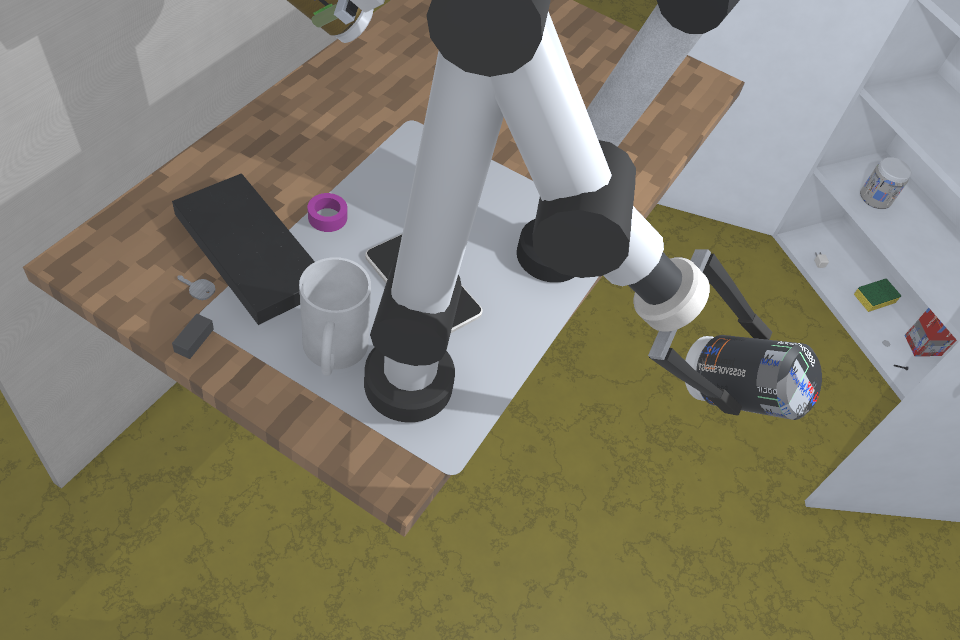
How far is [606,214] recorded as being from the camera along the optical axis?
25.43 inches

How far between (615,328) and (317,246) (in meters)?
1.158

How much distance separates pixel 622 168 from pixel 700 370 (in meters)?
0.262

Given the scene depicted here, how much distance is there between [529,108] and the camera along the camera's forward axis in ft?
1.995

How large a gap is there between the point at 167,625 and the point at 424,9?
3.782ft

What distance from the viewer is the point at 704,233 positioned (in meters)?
2.338

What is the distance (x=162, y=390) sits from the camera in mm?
1836

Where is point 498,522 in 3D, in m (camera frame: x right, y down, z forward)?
(0.037, 0.407, 1.772)

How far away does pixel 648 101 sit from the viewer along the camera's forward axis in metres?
0.870

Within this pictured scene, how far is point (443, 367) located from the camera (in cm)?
95.5

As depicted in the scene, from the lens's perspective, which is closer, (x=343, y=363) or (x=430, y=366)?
(x=430, y=366)

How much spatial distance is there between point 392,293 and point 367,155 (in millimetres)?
410

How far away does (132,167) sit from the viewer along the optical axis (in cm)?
140.4

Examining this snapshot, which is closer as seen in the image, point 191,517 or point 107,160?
point 107,160

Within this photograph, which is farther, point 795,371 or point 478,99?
point 795,371

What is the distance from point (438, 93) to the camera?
632 millimetres

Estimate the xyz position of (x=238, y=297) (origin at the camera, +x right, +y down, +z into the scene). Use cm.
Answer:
(-27.8, -2.6, 101.3)
